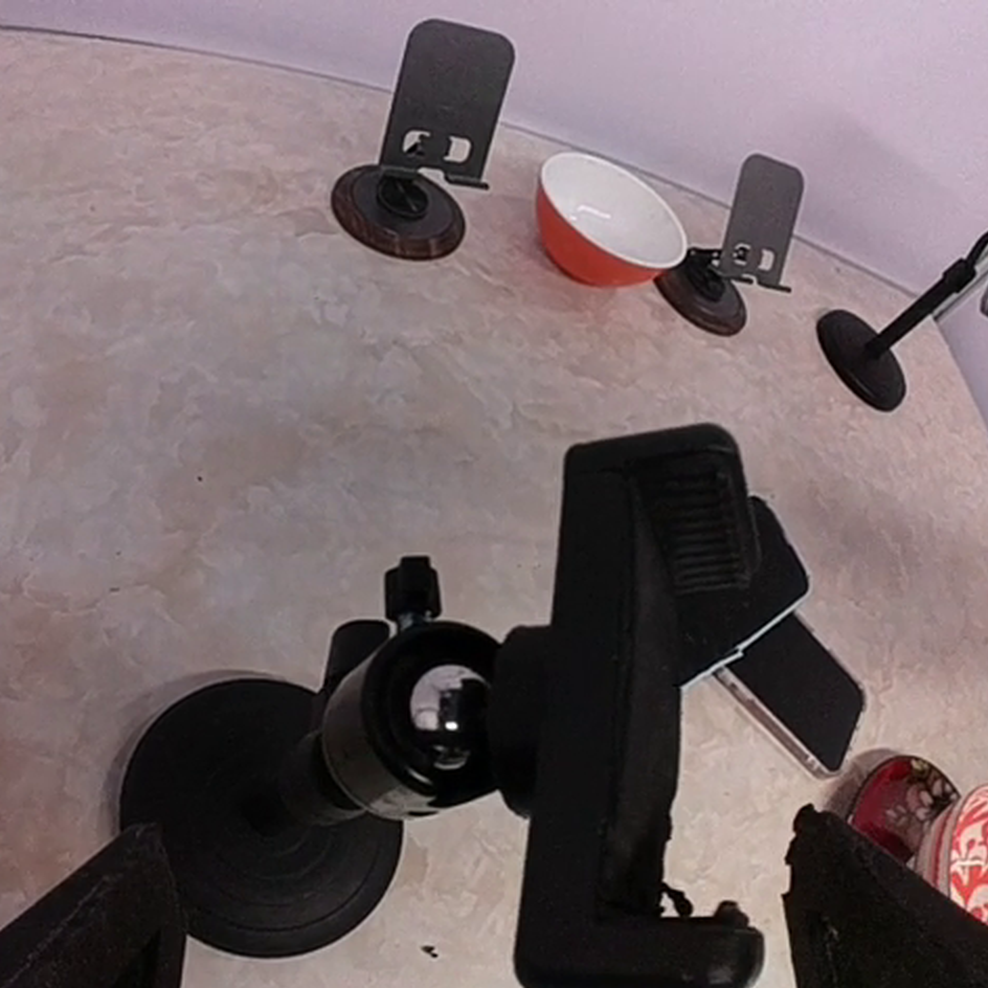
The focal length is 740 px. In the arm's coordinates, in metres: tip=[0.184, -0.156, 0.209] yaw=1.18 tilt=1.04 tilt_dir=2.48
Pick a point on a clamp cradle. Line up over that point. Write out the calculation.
Clamp cradle: pixel (639, 714)
Where the gripper would land: (482, 869)
Offset right in the image ≈ 0.008 m
Offset up in the image ≈ 0.017 m
Image right, in the arm's axes = (cos(yaw), sin(yaw)) = (cos(1.18), sin(1.18)) = (0.381, 0.925)
Image up, in the arm's axes = (-sin(yaw), cos(yaw)) = (-0.925, 0.381)
Move = offset right × image right + offset up × image up = 0.008 × (0.381, 0.925) + 0.017 × (-0.925, 0.381) = (-0.013, 0.014) m
Goal = tip + move = (0.184, -0.156) + (-0.013, 0.014) = (0.171, -0.142) m
Length of the move = √((-0.013)² + 0.014²) = 0.019 m
Lined up before moving (within 0.02 m)? 0.019 < 0.02, so yes
